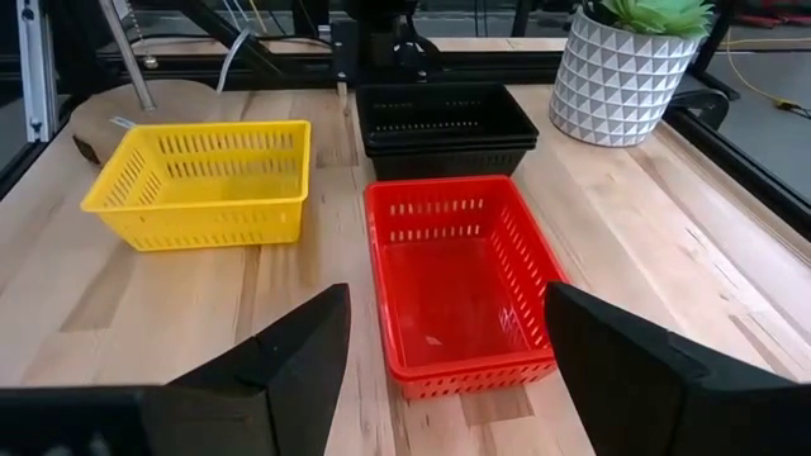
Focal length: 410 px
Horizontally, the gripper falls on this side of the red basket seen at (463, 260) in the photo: left
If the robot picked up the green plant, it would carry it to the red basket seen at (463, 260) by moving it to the left in the frame.
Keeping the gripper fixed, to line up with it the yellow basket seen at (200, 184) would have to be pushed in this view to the right.
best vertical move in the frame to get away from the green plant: down
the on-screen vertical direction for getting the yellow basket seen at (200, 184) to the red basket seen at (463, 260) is down
